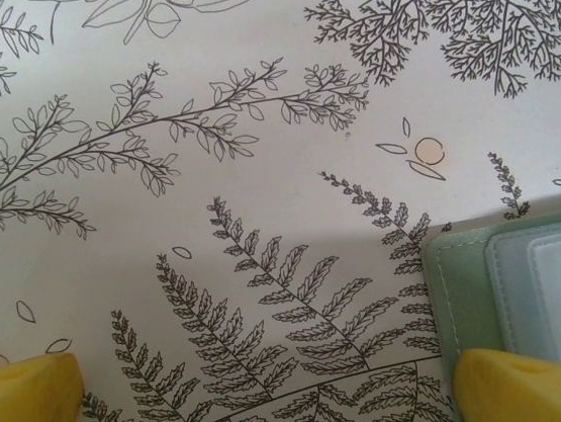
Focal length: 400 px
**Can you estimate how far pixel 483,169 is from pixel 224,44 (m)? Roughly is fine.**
about 0.07 metres

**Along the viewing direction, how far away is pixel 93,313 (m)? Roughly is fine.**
about 0.10 metres

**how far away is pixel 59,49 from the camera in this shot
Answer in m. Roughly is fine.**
about 0.11 metres

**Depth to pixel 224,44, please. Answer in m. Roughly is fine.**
about 0.11 metres

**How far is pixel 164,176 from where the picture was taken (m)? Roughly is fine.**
about 0.10 metres

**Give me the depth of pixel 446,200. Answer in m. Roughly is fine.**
about 0.10 metres

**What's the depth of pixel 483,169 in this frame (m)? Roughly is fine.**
about 0.10 metres

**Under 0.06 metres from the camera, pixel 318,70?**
no

